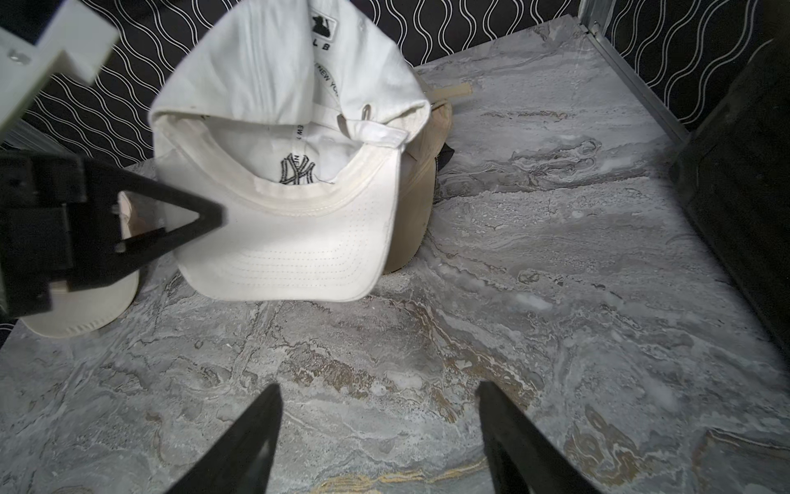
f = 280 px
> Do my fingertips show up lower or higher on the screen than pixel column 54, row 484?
higher
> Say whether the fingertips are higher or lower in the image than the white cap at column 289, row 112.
lower
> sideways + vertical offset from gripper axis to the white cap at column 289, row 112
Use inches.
left 3.4, then up 2.9
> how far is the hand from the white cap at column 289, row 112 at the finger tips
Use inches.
9.2
